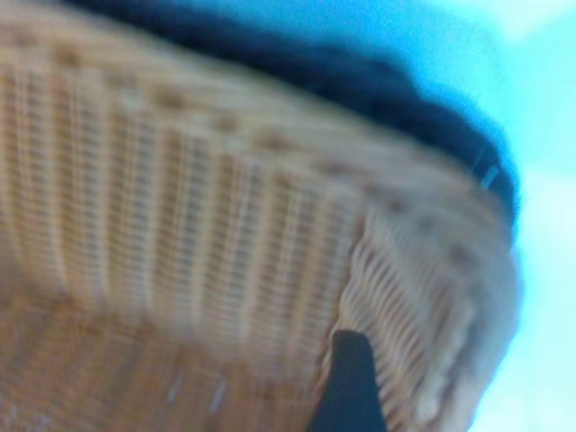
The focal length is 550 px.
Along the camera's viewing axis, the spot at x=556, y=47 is twenty-four centimetres out.
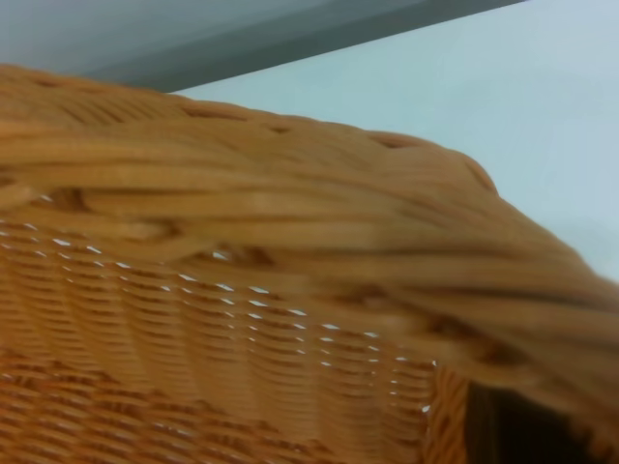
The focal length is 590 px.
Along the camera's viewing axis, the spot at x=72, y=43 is fifty-five centimetres out.
